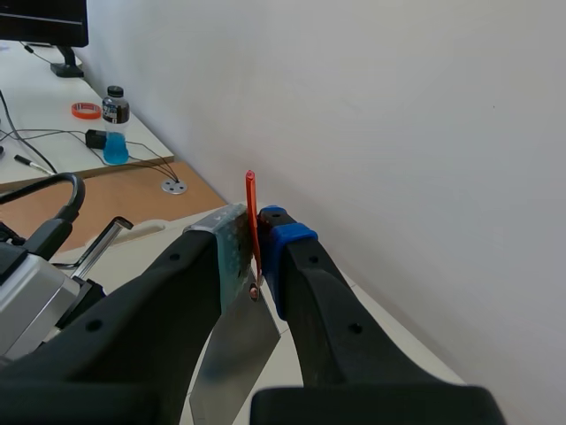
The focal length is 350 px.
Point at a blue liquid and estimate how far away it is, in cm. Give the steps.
Location: (115, 150)
Edges: (115, 133), (115, 164)
Size in the image = 164 - 133 = 31 px
Real size: about 9.0 cm
Distance from the camera = focal length * real size / size in the image = 350 * 9.0 / 31 = 101.6 cm
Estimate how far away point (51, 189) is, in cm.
87.3
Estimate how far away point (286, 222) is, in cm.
11.3
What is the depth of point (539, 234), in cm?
51.1
